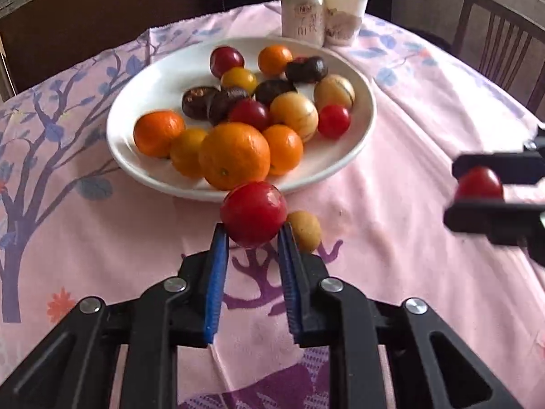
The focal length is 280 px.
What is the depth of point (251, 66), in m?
0.329
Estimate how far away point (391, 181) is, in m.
0.212
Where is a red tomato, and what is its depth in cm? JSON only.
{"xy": [254, 213], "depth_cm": 11.2}
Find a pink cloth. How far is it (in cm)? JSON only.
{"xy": [52, 228], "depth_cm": 19.3}
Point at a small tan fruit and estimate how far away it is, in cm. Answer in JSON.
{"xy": [304, 231], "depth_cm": 16.4}
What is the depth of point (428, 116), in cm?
26.1
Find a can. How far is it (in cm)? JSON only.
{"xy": [302, 13], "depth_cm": 33.3}
